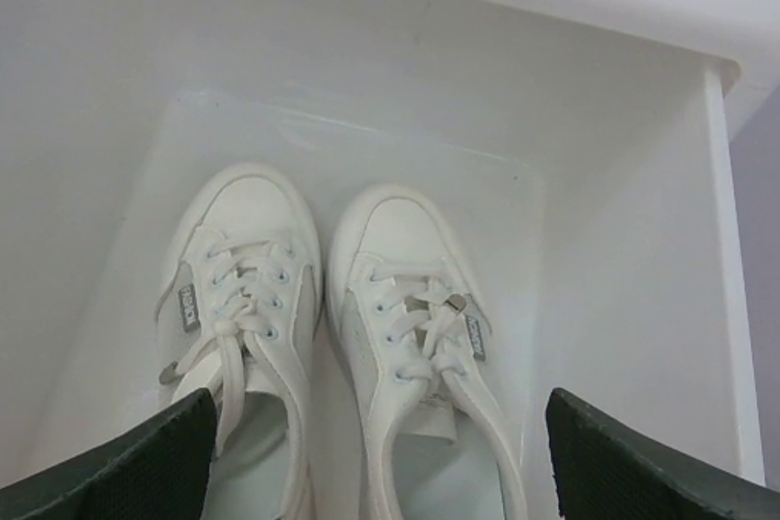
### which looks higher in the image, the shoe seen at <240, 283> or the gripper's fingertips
The shoe seen at <240, 283> is higher in the image.

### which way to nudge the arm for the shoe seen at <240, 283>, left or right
Should be left.

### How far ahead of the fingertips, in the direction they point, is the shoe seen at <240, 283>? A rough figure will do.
Estimated 0.11 m.

